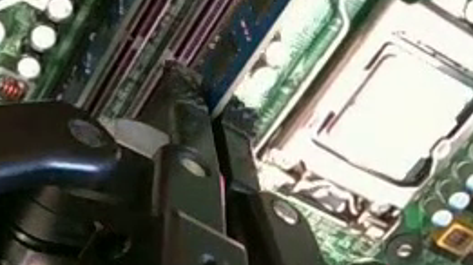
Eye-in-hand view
The physical width of the processor socket comes out to 6.2 cm.
Relative to the camera, the processor socket sits at a depth of 19.0 cm.
